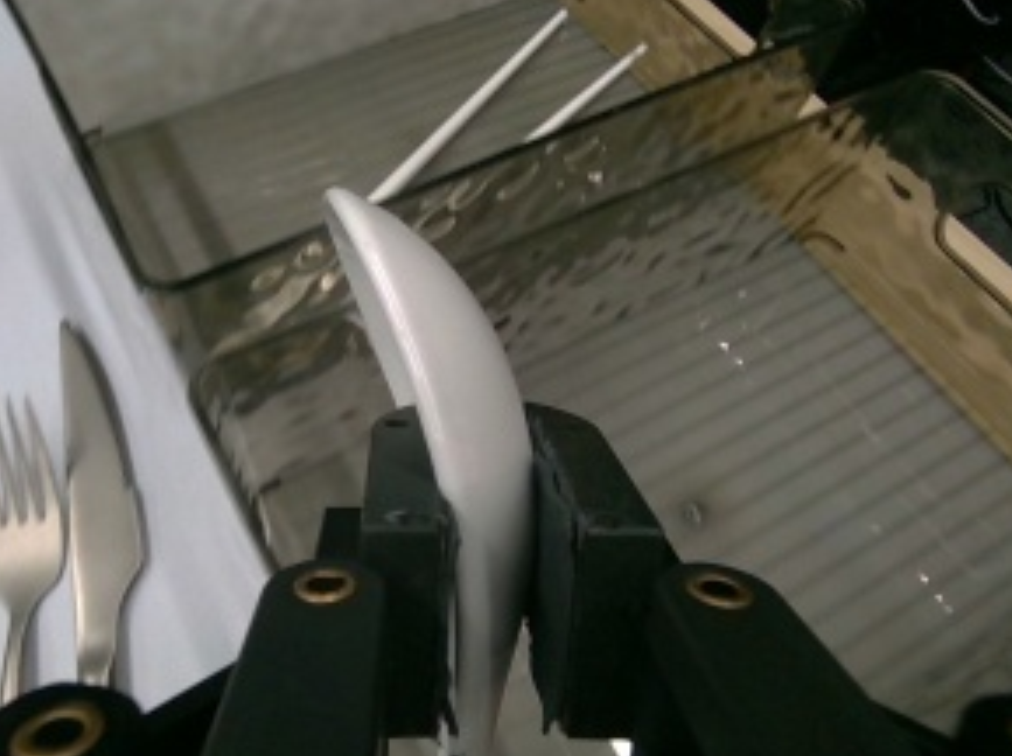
Question: How much jaw opening does the knife at 106,523 require? (in millimeters) A rough figure will do. Return JSON.
Answer: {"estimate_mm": 21}

Question: Along the viewing direction, how far away is the utensil at 19,502? (in millimeters) A rough figure will do. Return JSON.
Answer: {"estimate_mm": 246}

